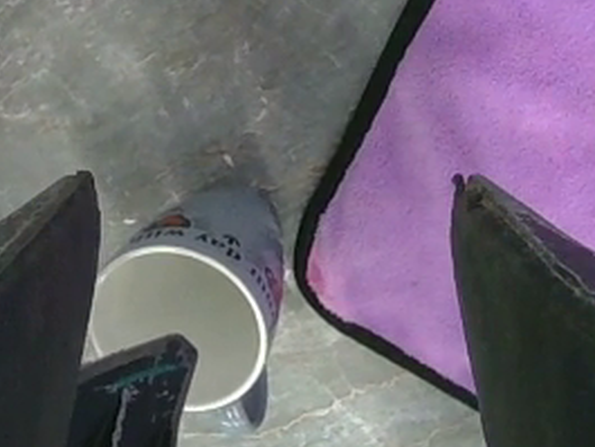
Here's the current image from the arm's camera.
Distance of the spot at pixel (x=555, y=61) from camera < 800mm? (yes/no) yes
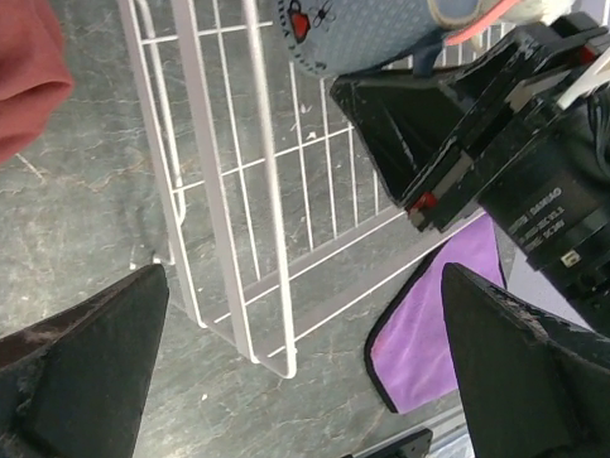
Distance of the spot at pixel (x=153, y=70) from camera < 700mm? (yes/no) yes
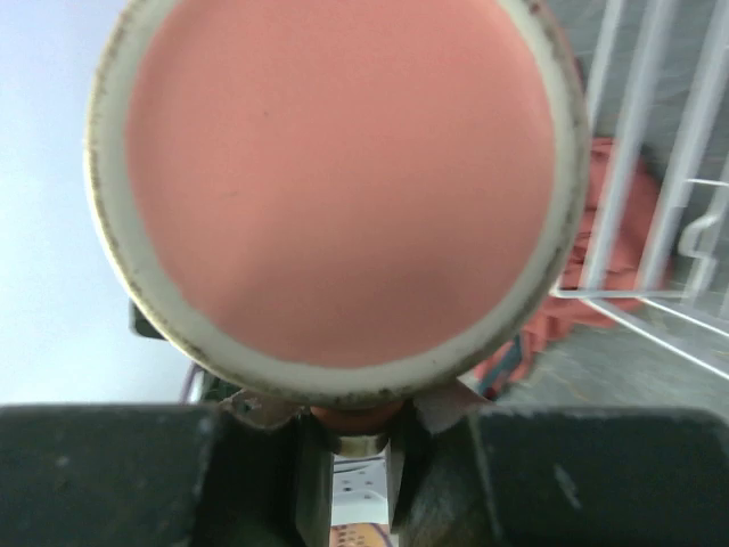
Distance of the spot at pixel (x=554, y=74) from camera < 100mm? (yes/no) yes
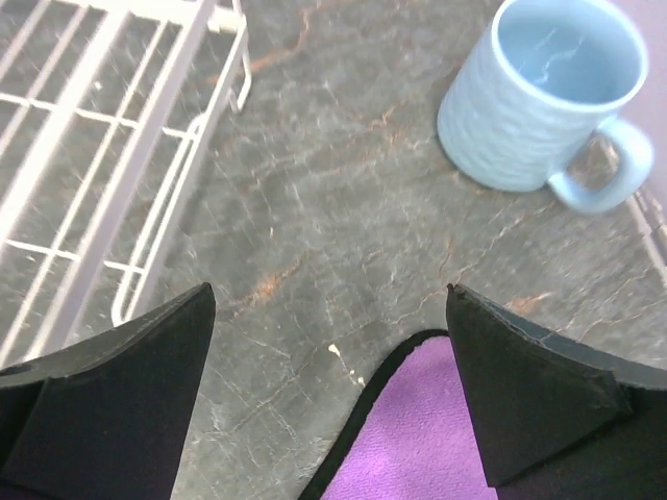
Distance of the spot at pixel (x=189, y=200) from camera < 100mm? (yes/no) no
